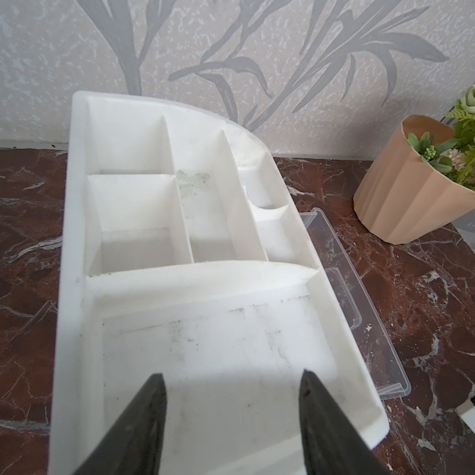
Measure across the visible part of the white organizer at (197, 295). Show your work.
Actual size ≈ 17.7 cm
Edges: (60, 282), (336, 299)
Size in the image = √((336 - 60)² + (299 - 282)²) = 277 px
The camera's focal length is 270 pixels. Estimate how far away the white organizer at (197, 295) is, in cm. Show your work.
Depth = focal length · actual size / size in the image = 270 · 17.7 / 277 = 17.3 cm
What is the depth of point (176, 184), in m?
0.178
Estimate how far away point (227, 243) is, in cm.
22.3
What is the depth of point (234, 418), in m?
0.160
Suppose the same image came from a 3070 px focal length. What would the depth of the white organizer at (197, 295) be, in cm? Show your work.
Depth = focal length · actual size / size in the image = 3070 · 17.7 / 277 = 196.2 cm
